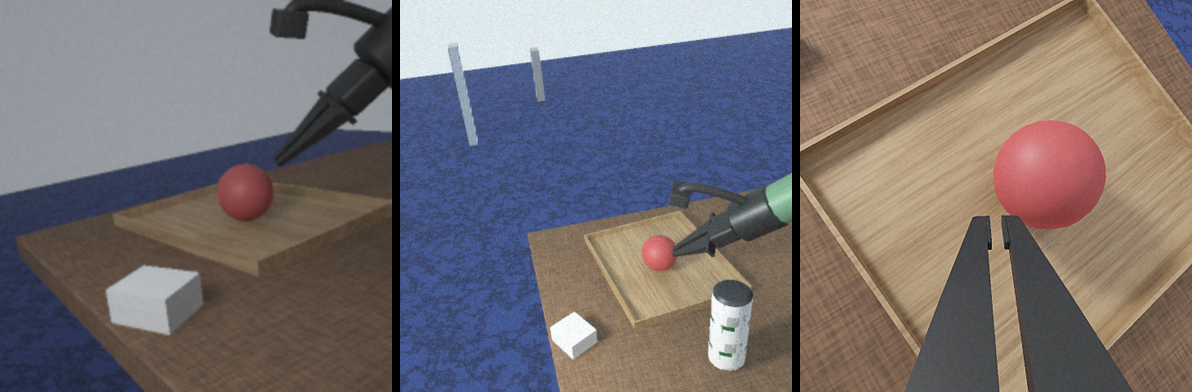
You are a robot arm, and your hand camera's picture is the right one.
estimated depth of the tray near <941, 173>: 200 millimeters.
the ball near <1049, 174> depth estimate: 151 millimeters.
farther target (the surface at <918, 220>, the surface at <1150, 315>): The surface at <1150, 315>.
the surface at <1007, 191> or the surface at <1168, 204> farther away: The surface at <1168, 204>.
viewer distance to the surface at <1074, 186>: 153 millimeters.
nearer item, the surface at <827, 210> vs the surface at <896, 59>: The surface at <827, 210>.
